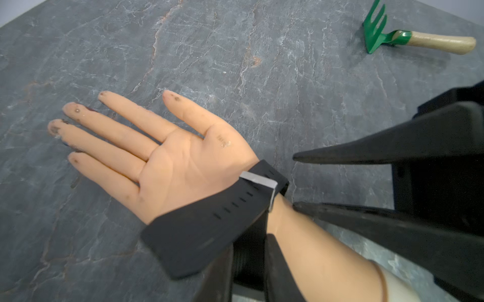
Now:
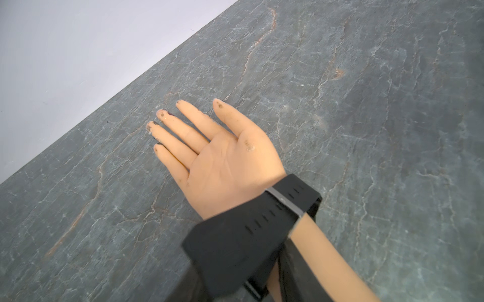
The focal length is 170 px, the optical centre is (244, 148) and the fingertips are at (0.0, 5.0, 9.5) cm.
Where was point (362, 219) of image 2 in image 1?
[293, 192]
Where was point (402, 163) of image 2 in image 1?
[313, 139]
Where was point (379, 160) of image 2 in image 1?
[298, 140]
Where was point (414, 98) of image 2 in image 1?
[314, 84]
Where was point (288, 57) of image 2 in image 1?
[204, 40]
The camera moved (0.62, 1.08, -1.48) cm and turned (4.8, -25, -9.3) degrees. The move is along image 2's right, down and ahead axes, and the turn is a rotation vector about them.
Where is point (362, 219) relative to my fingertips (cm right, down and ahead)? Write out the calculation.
Same point in image 1: (293, 192)
Lens distortion: small
Without the rotation = (293, 192) rotated by (-4.8, 25, 9.3) degrees = (383, 239)
Shift in x = 383 - 362 = 21 px
Pixels from centre = 383 - 244 = 139 px
Depth = (focal length * move right - pixels from centre * move ahead) / shift = (170 * 0.62 - 139 * (-1.48)) / 21 = (105.4 - (-205.72)) / 21 = 311.12 / 21 = 14.8 cm
Right of the camera: about 10.3 cm
Down from the camera: about 5.7 cm
Offset = (right, down, depth) - fingertips = (10.3, 5.7, 14.8) - (0.0, 5.0, 9.5) = (10.3, 0.7, 5.3) cm
Between the fingers? no
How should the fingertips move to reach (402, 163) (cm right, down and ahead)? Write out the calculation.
Same point in image 1: (313, 139)
Lens distortion: small
Without the rotation = (313, 139) rotated by (-4.8, 25, 9.3) degrees = (426, 176)
Shift in x = 426 - 402 = 24 px
Pixels from centre = 426 - 244 = 182 px
Depth = (focal length * move right - pixels from centre * move ahead) / shift = (170 * 0.62 - 182 * (-1.48)) / 24 = (105.4 - (-269.36)) / 24 = 374.76 / 24 = 15.6 cm
Right of the camera = (x - centre x) * depth / focal length = (402 - 244) * 15.6 / 170 = 14.5 cm
Down from the camera = (y - centre y) * depth / focal length = (163 - 148) * 15.6 / 170 = 1.4 cm
Offset = (right, down, depth) - fingertips = (14.5, 1.4, 15.6) - (0.0, 5.0, 9.5) = (14.5, -3.6, 6.1) cm
Between the fingers? no
